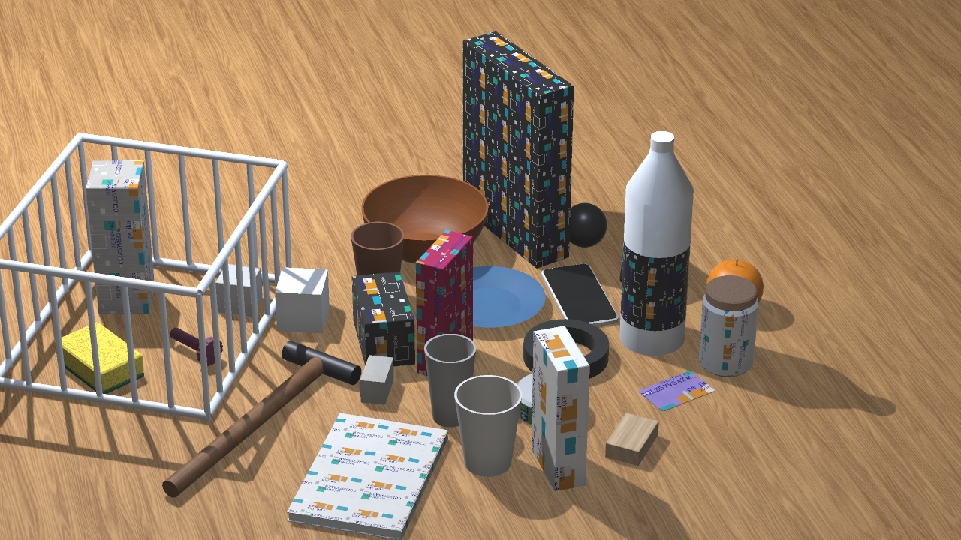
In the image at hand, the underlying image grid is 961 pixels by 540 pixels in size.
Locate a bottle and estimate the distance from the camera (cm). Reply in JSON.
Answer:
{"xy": [656, 252], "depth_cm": 300.2}

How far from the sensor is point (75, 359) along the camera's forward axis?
9.928 feet

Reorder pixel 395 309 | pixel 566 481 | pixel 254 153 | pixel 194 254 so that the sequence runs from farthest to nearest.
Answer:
pixel 254 153
pixel 194 254
pixel 395 309
pixel 566 481

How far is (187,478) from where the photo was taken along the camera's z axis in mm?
2829

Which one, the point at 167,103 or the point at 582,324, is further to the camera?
the point at 167,103

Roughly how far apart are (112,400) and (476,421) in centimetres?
50.1

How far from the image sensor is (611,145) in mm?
3571

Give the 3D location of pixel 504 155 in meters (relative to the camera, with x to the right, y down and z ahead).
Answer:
(0.033, -0.161, 3.254)

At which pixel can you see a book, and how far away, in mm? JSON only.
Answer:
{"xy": [369, 476], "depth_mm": 2843}

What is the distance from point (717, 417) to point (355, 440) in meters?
0.468

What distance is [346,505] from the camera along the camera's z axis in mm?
2795

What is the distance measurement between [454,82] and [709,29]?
47.1 centimetres

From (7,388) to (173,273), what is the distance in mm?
336

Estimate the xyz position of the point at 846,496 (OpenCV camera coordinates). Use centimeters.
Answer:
(44.9, 27.9, 283.5)

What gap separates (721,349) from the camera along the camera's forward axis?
301.9cm

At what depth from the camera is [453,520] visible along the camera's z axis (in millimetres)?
2793

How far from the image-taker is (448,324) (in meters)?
3.006

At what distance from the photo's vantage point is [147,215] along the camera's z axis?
124.41 inches

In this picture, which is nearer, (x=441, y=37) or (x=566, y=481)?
(x=566, y=481)
